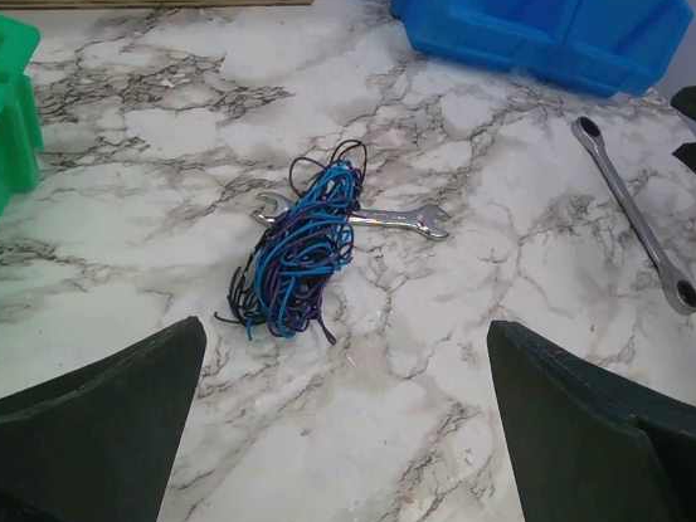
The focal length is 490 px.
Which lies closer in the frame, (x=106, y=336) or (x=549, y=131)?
(x=106, y=336)

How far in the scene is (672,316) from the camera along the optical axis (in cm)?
43.7

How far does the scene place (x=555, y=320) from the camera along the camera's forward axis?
1.238ft

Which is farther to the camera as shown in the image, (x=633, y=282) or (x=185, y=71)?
(x=633, y=282)

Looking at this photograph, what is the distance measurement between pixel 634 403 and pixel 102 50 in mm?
371

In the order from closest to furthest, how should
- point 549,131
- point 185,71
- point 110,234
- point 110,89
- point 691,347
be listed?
point 110,234 < point 110,89 < point 185,71 < point 691,347 < point 549,131

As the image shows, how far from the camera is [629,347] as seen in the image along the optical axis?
39.5 centimetres

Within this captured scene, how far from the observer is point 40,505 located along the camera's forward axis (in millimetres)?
79

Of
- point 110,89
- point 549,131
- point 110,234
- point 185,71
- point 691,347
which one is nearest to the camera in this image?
point 110,234

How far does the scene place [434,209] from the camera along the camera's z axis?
14.88 inches

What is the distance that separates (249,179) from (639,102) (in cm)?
55.3

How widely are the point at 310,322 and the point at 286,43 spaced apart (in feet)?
0.808

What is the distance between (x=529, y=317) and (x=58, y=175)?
32.6 cm

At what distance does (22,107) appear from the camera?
228mm

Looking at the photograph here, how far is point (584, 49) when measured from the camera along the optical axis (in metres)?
0.499

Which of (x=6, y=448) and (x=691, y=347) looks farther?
(x=691, y=347)

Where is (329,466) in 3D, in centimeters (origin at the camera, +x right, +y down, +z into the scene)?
(-1.0, 11.0, 26.2)

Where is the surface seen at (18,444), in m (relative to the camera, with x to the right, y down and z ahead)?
(-0.049, 0.027, 0.074)

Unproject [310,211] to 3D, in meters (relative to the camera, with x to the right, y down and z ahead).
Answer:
(-0.021, -0.028, 0.282)

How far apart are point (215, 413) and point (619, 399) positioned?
21.2 cm

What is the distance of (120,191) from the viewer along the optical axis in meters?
0.293

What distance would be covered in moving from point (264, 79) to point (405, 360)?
236 mm

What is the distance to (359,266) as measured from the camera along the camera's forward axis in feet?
1.088
